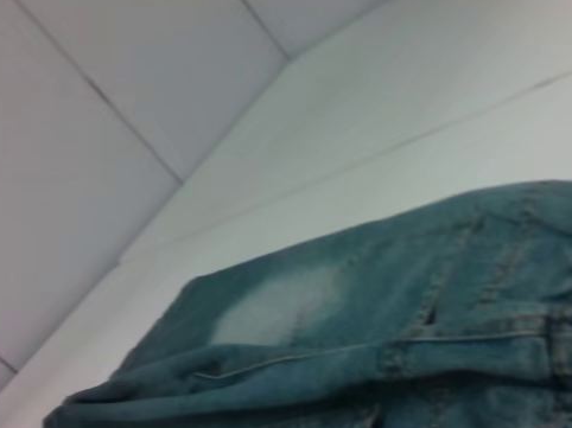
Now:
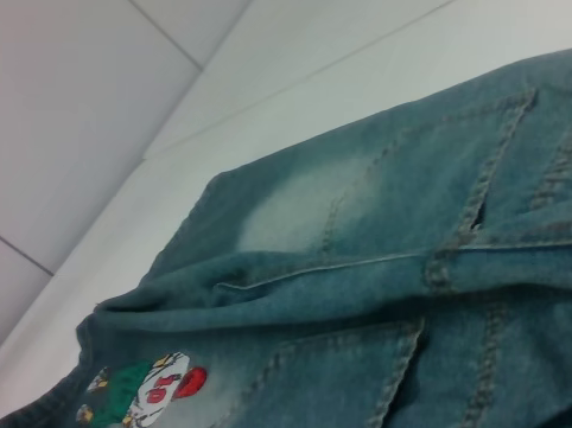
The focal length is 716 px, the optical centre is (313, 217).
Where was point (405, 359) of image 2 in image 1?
out of view
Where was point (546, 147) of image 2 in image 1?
[487, 262]
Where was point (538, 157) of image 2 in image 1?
[480, 270]
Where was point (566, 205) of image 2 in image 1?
[498, 306]
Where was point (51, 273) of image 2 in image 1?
[15, 370]
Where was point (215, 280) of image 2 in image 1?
[189, 371]
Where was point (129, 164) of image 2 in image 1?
[105, 268]
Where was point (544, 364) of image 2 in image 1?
out of view
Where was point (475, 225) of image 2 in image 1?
[425, 325]
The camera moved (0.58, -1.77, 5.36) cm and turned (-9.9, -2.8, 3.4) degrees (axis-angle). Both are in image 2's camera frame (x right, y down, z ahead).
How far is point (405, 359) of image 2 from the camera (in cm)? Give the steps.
Match in image 1: out of view, so can't triangulate
Depth: about 32.0 cm
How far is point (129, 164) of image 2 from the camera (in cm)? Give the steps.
Match in image 1: (105, 268)
Lens distortion: small
Without the rotation = (105, 268) rotated by (9.9, 2.8, -3.4) degrees = (142, 155)
Parallax in x = 142 - 129 = 13 px
Pixels from centre = 142 - 313 = -171 px
Depth = (focal length * move right - pixels from centre * move ahead) / parallax = (716 * 0.58 - (-171) * 5.36) / 13 = (415.28 - (-916.56)) / 13 = 1331.84 / 13 = 102.4 cm
